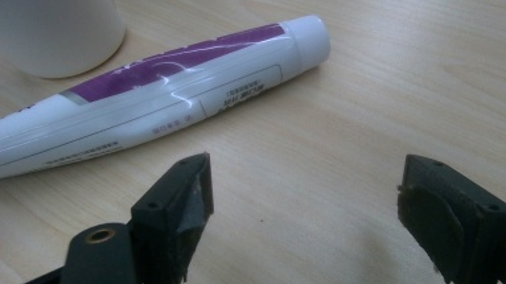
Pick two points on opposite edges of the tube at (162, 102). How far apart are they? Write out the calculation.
Physical size: about 3.6 cm
Endpoints: (147, 59), (173, 131)
Size in pixels = sqrt((173 - 147)^2 + (131 - 59)^2) = 77 px
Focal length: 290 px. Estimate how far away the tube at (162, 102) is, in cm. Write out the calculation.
Depth = focal length * physical size / size in pixels = 290 * 3.6 / 77 = 13.6 cm
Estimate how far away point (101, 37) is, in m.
0.171
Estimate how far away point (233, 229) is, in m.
0.126
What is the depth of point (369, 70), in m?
0.172
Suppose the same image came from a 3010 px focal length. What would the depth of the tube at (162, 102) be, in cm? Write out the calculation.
Depth = focal length * physical size / size in pixels = 3010 * 3.6 / 77 = 140.7 cm
